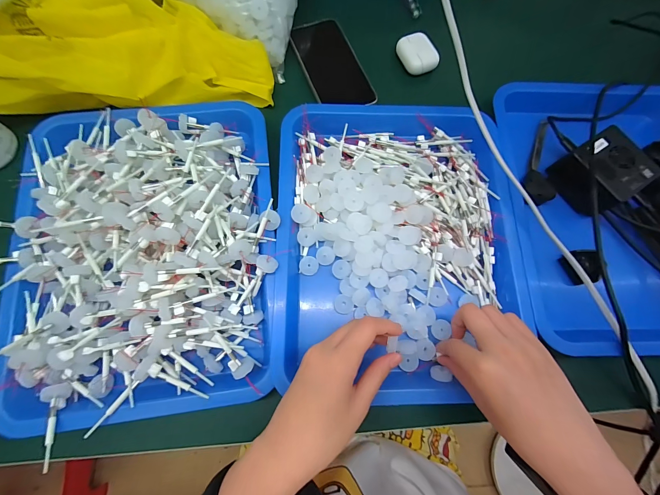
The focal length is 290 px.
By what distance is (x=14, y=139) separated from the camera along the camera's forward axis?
14.06 inches

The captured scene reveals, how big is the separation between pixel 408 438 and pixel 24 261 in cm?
53.7

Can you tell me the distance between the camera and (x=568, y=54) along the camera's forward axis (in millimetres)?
421

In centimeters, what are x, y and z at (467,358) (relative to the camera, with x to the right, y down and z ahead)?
(11.3, 9.1, 23.9)

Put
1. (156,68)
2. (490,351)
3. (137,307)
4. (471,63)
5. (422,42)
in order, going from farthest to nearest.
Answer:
(471,63) > (422,42) > (156,68) > (137,307) > (490,351)

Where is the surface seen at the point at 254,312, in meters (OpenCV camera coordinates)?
(-0.078, 0.067, 0.302)

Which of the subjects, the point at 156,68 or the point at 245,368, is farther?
the point at 156,68

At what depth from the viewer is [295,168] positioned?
1.084ft

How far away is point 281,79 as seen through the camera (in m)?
0.396

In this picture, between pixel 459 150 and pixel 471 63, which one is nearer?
pixel 459 150

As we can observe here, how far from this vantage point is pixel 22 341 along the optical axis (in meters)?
0.252

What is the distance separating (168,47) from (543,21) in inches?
20.88

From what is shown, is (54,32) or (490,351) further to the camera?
(54,32)

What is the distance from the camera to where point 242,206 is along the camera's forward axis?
0.306 meters

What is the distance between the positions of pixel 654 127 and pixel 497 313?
1.239 feet

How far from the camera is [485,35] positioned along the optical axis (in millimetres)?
481

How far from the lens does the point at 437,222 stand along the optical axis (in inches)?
13.07

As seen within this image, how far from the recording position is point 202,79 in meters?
0.362

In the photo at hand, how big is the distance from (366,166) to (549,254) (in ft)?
0.778

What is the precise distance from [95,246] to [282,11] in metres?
0.347

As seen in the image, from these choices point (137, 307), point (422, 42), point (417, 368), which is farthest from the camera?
point (422, 42)

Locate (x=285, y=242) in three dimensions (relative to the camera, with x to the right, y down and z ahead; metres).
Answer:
(-0.046, -0.005, 0.306)

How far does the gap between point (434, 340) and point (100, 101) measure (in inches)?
19.21
